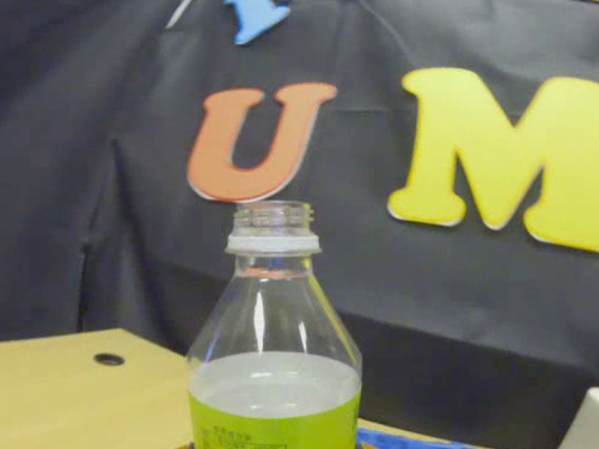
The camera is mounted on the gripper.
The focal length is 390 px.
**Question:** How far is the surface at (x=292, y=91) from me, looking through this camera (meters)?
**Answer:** Roughly 0.750 m.

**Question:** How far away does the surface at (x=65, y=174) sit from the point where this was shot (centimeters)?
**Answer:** Close to 85.6 cm.

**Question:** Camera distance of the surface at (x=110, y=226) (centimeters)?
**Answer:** It's 90.4 cm away.

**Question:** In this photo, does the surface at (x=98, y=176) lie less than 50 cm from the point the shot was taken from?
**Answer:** No

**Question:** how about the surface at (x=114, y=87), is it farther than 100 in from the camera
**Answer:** No

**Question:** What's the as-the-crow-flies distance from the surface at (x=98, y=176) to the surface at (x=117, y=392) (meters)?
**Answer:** Roughly 0.708 m.

